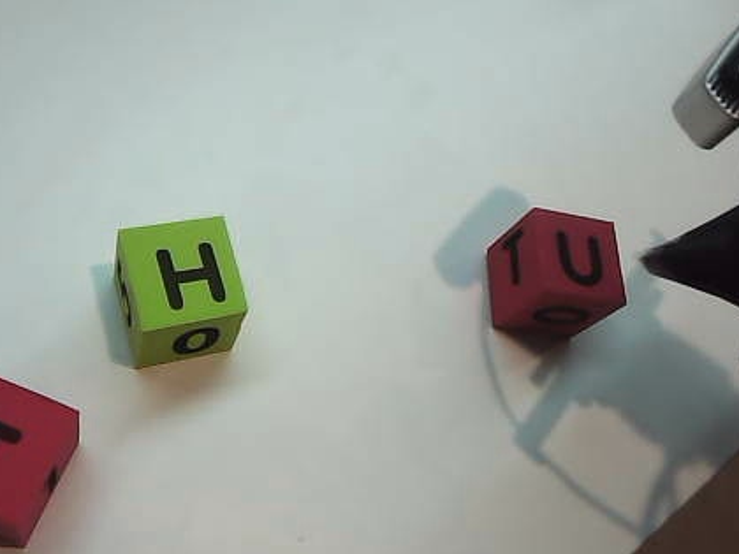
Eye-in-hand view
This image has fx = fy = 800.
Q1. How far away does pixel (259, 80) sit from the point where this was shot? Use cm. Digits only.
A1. 48.5

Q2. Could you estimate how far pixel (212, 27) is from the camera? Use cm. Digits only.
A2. 49.1

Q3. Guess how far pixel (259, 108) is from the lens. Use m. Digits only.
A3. 0.476

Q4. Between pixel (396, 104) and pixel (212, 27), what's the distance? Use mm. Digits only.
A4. 124

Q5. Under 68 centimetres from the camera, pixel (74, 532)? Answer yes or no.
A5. yes

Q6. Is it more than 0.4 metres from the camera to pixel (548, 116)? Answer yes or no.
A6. yes

